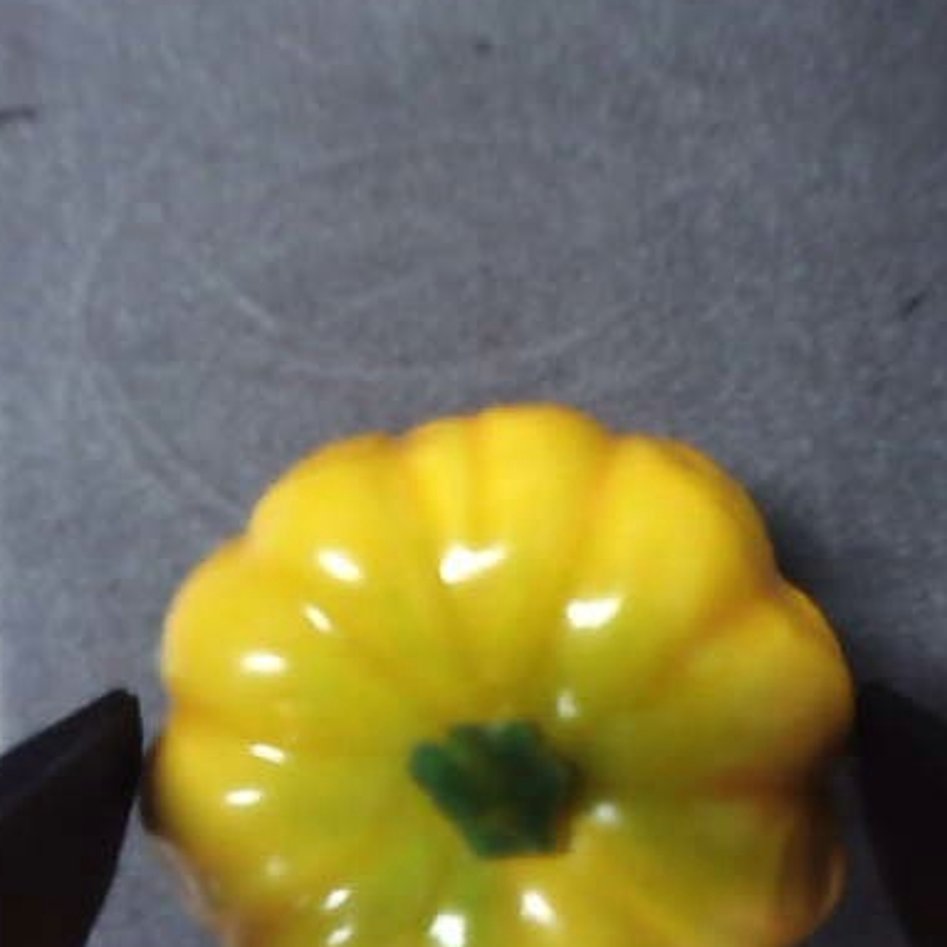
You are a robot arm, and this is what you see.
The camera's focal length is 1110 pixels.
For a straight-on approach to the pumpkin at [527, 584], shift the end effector 0 centimeters to the right and 2 centimeters up.
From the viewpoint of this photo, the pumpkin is 11 centimeters away.
